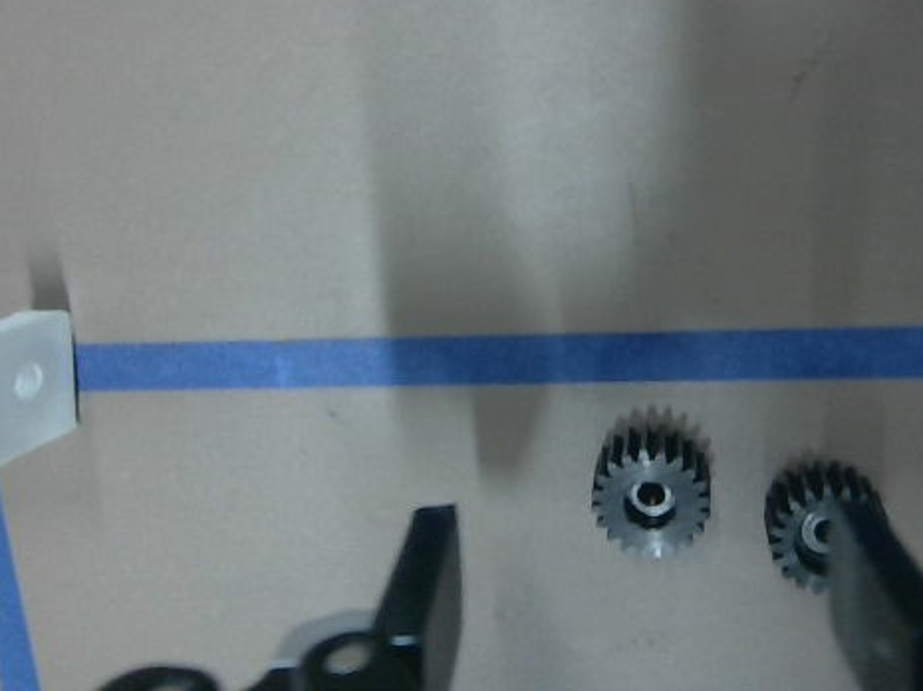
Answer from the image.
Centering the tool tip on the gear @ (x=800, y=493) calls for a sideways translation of 3 centimetres right.
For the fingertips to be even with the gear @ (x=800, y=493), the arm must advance 1 centimetre.
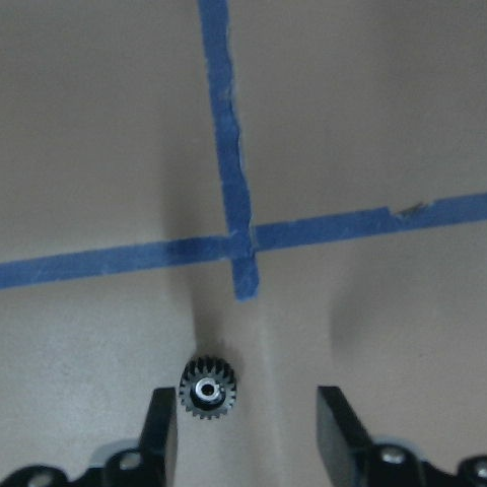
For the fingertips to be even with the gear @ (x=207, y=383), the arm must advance 2 centimetres.
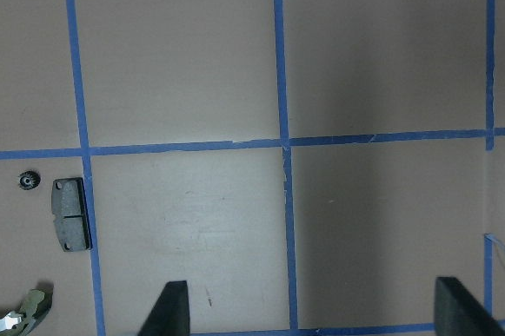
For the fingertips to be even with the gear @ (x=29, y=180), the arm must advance 32 centimetres.
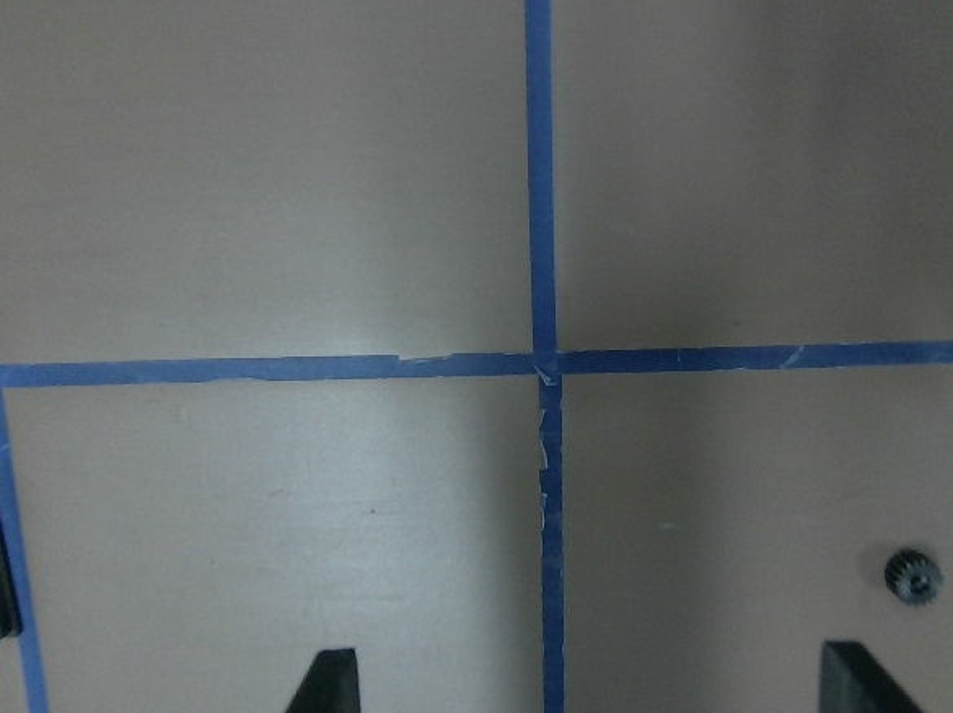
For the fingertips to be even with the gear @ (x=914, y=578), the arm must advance 17 centimetres.
